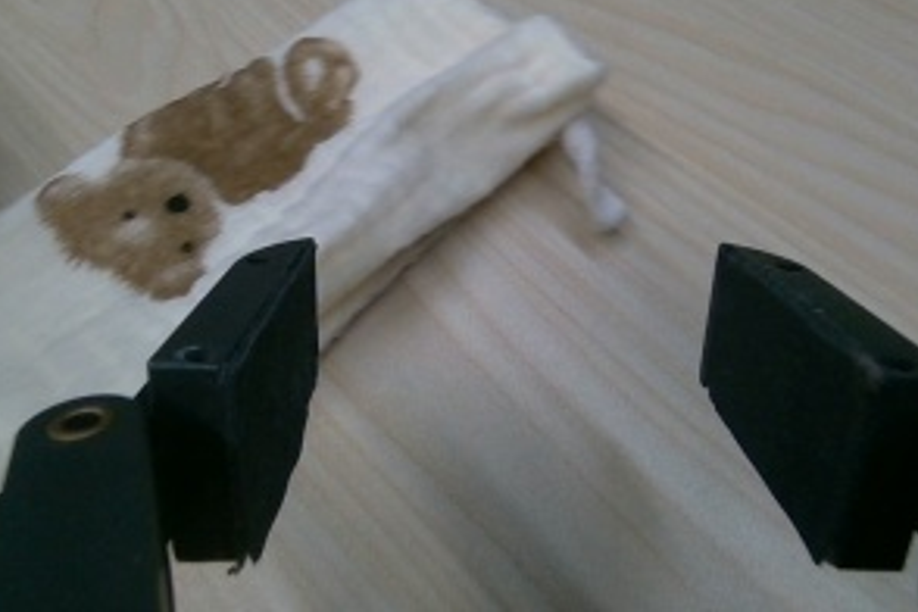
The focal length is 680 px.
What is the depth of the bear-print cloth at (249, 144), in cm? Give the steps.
True size ~ 7.9 cm
Endpoints: (83, 262), (357, 69)
Apparent size = sqrt((357 - 83)**2 + (262 - 69)**2) = 335 px
Distance from the camera = focal length * true size / apparent size = 680 * 7.9 / 335 = 16.0 cm
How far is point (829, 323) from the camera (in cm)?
7.4
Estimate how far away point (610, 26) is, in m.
0.196
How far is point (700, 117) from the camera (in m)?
0.177
